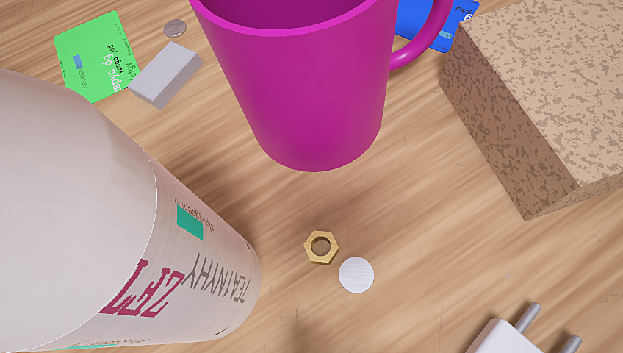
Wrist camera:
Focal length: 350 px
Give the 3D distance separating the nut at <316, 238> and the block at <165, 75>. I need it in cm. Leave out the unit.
15.2
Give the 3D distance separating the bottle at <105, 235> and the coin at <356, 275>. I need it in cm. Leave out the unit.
13.3
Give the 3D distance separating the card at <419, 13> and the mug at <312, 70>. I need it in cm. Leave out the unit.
16.4
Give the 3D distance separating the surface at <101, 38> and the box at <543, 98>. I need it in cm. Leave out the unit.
30.4
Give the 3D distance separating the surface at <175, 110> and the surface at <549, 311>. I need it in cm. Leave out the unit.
24.5
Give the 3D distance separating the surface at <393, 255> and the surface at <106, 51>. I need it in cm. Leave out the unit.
25.8
